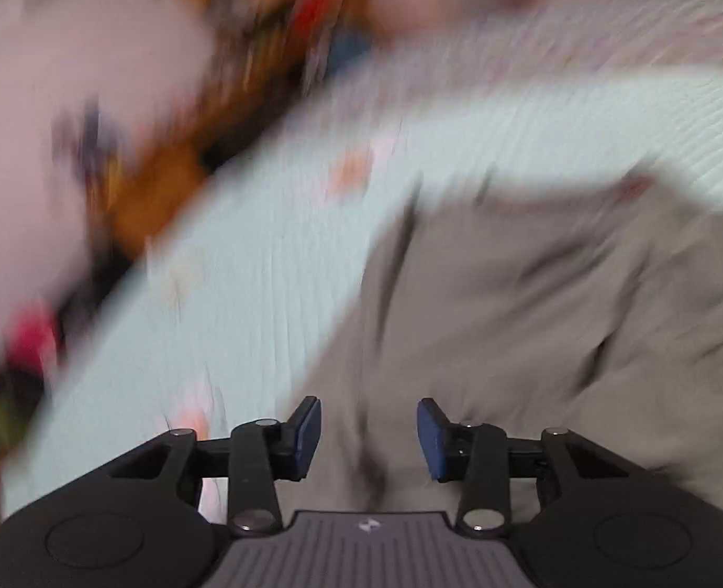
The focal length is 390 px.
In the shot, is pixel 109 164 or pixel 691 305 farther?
pixel 109 164

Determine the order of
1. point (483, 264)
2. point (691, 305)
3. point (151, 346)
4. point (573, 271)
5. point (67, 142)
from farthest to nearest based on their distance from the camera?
1. point (67, 142)
2. point (151, 346)
3. point (483, 264)
4. point (573, 271)
5. point (691, 305)

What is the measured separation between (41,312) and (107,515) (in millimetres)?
1818

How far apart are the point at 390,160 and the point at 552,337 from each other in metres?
0.346

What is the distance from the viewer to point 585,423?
0.462 feet

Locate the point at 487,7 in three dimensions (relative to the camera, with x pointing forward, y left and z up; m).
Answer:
(1.452, -0.594, 1.405)

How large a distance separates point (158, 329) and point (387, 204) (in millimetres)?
336

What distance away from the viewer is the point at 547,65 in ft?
1.574

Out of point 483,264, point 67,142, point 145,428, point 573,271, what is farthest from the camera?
point 67,142

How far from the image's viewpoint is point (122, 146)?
1645 millimetres

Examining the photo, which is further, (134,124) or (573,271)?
(134,124)

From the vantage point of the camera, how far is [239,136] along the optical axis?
5.952 ft

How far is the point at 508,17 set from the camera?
893 mm

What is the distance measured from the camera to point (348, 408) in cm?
21.7

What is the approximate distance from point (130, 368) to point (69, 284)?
4.667ft

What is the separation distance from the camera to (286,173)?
0.650 m

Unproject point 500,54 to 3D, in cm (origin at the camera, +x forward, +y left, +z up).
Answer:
(62.6, -26.6, 47.2)

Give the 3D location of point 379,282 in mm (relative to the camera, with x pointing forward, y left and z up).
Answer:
(282, -13, 9)

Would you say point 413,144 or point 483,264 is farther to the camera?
point 413,144

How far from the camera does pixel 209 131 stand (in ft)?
5.434

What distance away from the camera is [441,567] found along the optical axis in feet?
0.145

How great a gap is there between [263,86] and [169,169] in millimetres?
823

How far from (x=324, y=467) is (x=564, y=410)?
0.127 meters
